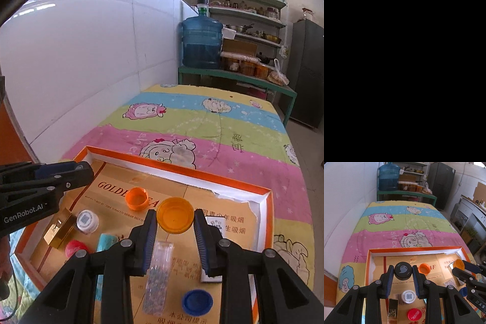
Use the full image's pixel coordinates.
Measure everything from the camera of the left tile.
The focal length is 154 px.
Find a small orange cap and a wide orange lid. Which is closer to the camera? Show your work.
Small orange cap: pixel (136, 198), depth ≈ 19.8 cm
Wide orange lid: pixel (176, 215), depth ≈ 11.8 cm
Compare the depths: 11.8 < 19.8
Closer: wide orange lid
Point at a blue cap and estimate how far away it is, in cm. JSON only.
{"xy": [197, 301], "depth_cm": 11.0}
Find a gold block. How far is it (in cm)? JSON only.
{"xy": [58, 230], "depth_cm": 14.6}
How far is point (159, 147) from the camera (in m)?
0.274
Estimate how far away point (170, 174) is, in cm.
21.1
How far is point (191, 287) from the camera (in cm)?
12.6
